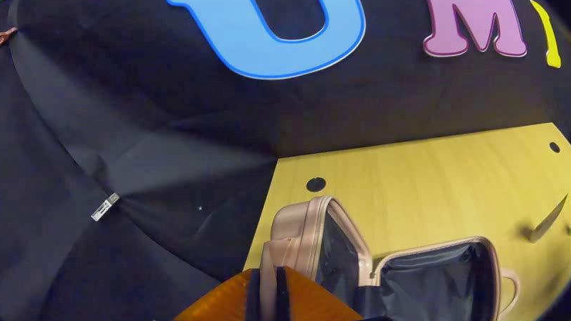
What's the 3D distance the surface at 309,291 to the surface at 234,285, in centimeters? 4.4
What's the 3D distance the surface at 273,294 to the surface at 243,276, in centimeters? 2.6
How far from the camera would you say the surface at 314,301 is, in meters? 0.098
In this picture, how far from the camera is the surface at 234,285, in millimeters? 115
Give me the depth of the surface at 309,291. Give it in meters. 0.109
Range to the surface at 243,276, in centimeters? 12.7
